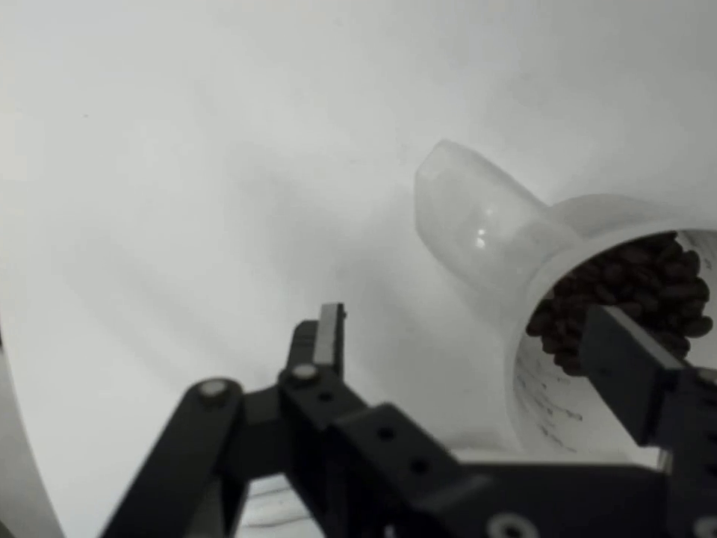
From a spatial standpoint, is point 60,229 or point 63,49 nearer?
point 63,49

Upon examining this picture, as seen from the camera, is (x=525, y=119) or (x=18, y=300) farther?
(x=18, y=300)

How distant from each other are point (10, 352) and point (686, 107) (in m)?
0.333

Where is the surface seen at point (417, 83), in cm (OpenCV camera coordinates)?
(2.2, -7.0, 20.8)

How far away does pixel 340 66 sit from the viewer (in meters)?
0.212

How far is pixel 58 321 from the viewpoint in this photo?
27.9 centimetres

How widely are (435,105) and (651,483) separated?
154mm

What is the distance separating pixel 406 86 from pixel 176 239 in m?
0.122

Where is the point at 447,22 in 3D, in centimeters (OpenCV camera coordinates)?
(3.2, -9.0, 20.0)

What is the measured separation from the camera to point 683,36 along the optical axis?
0.615 ft

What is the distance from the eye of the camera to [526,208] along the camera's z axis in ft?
0.683

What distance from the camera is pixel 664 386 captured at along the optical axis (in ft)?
0.423

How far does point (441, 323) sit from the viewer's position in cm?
23.3

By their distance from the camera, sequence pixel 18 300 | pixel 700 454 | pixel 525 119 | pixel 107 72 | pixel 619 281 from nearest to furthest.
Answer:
1. pixel 700 454
2. pixel 619 281
3. pixel 525 119
4. pixel 107 72
5. pixel 18 300

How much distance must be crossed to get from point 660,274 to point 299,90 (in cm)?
14.8

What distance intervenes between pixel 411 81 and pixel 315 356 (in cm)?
12.5

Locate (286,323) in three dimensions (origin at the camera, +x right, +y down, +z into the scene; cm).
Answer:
(-3.3, 2.5, 24.8)

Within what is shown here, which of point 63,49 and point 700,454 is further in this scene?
point 63,49

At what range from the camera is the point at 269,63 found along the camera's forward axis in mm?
217

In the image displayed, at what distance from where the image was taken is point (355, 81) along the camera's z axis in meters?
0.212

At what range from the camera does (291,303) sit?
24.5 cm

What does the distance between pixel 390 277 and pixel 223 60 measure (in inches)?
4.38

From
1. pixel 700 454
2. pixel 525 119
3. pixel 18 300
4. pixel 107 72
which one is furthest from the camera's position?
pixel 18 300
